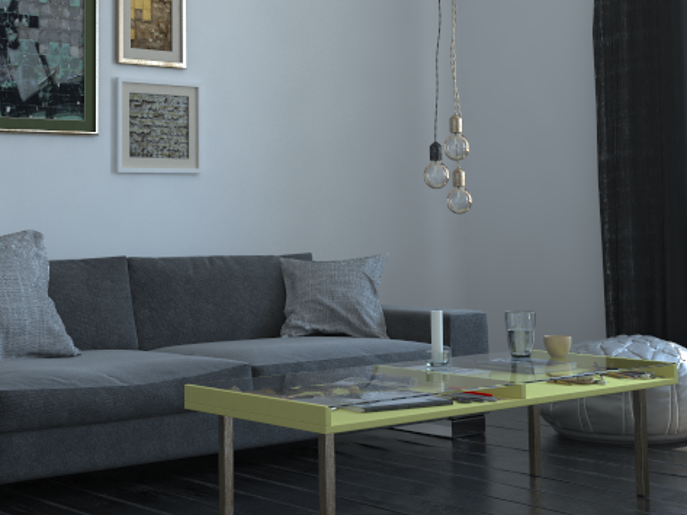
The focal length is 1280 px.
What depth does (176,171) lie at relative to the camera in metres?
5.56

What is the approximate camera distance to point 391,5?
6.42m

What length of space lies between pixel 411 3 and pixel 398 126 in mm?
653

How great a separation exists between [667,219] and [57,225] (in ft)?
8.54

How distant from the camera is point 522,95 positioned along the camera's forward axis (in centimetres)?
641

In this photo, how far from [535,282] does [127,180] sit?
2151 millimetres

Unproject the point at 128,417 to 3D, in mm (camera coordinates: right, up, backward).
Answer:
(-680, -500, -4098)

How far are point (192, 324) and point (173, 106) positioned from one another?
104cm

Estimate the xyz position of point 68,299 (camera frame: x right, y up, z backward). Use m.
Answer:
(-1.02, -0.15, -4.78)

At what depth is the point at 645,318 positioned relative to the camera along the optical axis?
226 inches

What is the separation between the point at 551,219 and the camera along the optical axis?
630 centimetres

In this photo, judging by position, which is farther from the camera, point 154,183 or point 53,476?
point 154,183

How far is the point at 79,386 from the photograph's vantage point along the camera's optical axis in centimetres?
398

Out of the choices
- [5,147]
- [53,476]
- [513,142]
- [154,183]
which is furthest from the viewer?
[513,142]

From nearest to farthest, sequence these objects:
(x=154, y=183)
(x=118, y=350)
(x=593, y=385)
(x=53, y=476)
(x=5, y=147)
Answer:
(x=593, y=385) < (x=53, y=476) < (x=118, y=350) < (x=5, y=147) < (x=154, y=183)

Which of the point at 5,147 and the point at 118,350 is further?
the point at 5,147

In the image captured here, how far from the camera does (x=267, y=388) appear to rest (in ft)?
28.7

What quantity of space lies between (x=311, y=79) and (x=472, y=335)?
164cm

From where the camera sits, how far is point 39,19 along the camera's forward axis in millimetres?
5133

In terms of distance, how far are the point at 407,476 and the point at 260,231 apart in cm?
186

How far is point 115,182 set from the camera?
17.7 feet

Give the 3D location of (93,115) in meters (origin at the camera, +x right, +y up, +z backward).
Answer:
(-1.05, 0.59, -5.30)

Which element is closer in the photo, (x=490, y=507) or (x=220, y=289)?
(x=490, y=507)
